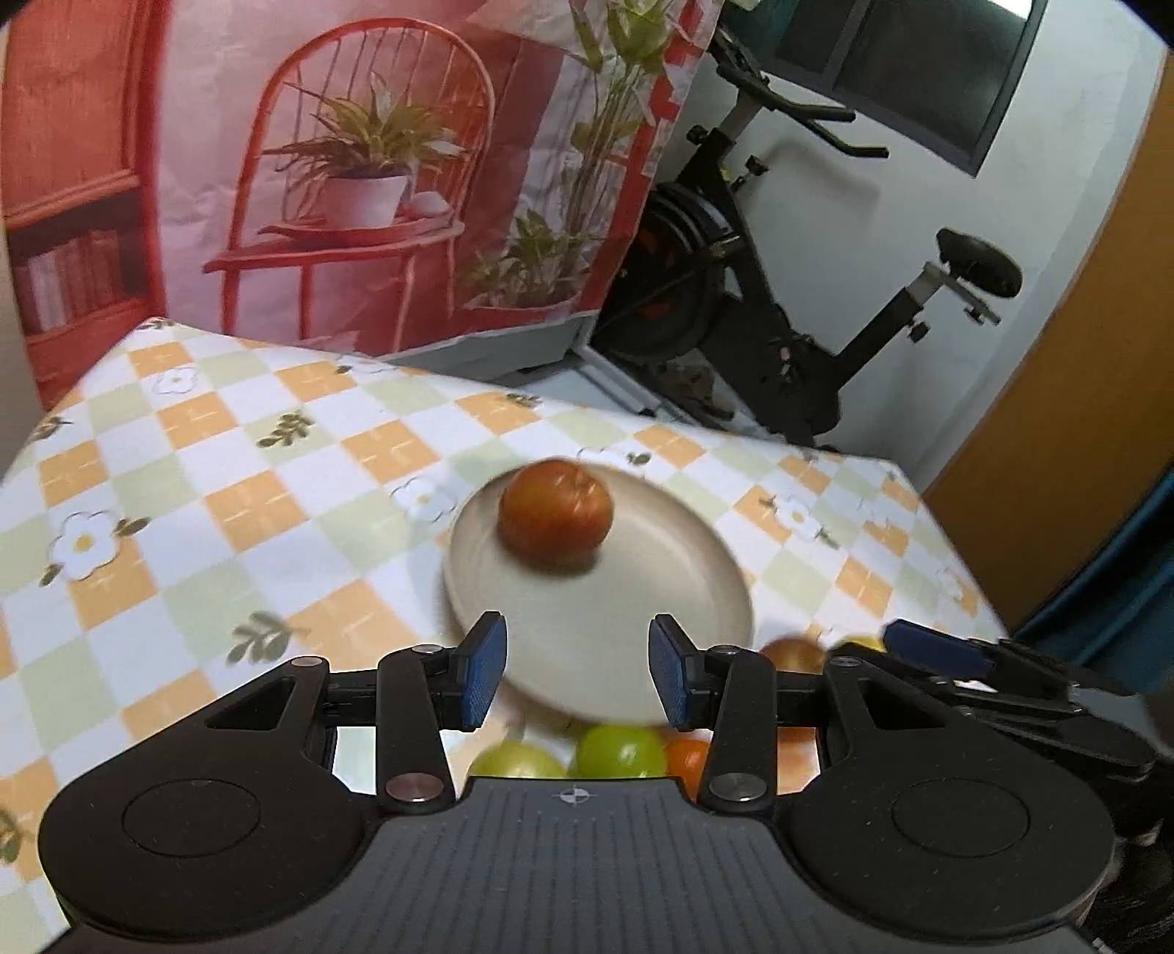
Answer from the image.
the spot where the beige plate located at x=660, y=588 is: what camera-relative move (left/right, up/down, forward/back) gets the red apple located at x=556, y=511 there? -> 6.8 centimeters to the right, 5.2 centimeters down and 4.1 centimeters forward
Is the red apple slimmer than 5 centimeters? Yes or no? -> no
